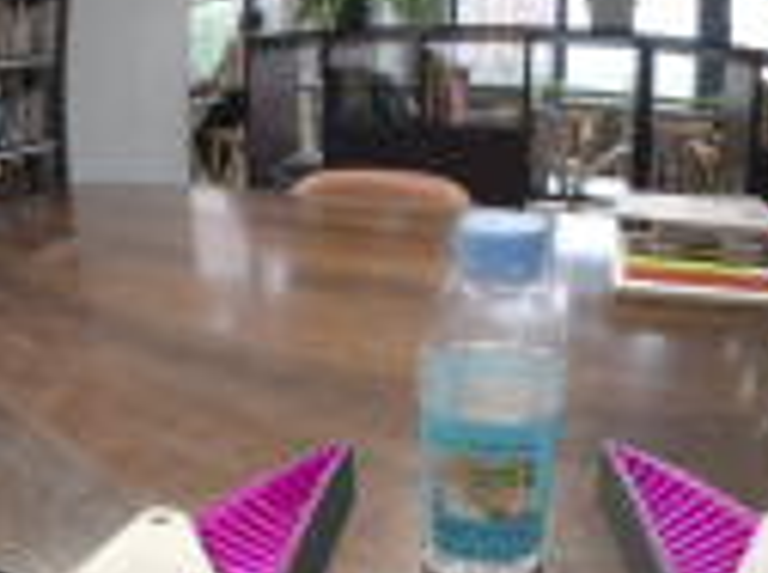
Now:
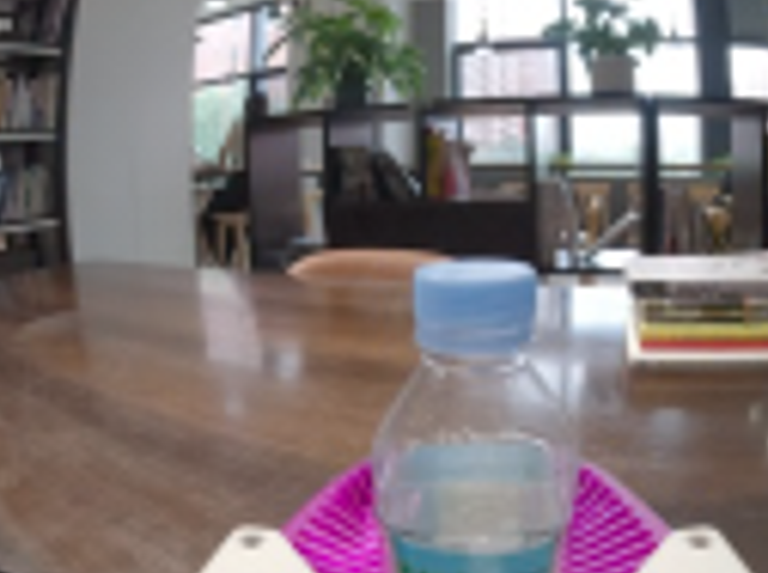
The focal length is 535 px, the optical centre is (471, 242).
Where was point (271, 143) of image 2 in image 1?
[270, 62]
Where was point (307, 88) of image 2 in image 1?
[309, 9]
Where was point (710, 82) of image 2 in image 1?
[708, 23]
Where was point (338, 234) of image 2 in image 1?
[334, 151]
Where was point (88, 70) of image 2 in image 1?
out of view
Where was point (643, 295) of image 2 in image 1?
[629, 229]
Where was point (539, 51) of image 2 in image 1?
out of view
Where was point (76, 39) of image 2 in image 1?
out of view
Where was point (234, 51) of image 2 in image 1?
out of view
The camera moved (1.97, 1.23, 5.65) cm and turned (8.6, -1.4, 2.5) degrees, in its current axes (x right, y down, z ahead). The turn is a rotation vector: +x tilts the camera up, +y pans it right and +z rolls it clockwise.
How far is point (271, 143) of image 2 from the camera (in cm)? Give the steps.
Same point in image 1: (270, 62)
Lens distortion: too large to triangulate
Estimated depth ~ 214.6 cm
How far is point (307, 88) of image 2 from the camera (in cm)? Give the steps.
Same point in image 1: (309, 9)
Lens distortion: too large to triangulate
Estimated depth ~ 190.0 cm
